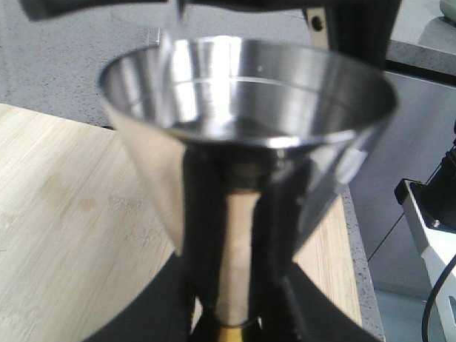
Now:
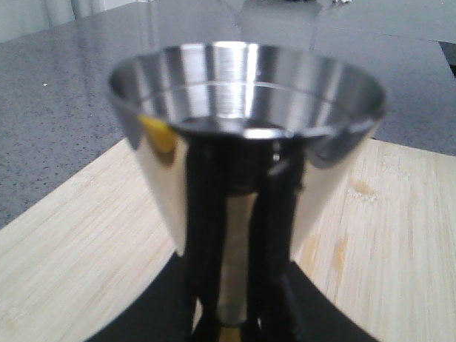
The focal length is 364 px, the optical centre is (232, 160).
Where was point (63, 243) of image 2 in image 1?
out of view
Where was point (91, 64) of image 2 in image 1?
out of view
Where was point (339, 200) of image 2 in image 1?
hidden
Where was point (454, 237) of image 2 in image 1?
hidden
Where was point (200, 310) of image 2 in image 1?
moved
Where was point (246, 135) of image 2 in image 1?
moved
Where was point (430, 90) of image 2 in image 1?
hidden
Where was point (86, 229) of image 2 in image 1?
out of view
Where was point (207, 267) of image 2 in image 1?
on the gripper
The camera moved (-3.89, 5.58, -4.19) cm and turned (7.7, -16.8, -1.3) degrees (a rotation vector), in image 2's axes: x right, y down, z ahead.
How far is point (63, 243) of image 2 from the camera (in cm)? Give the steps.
Match in image 1: out of view, so can't triangulate
Depth ~ 20.4 cm
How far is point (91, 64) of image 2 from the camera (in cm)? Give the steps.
Match in image 1: out of view, so can't triangulate
Depth ~ 48.9 cm
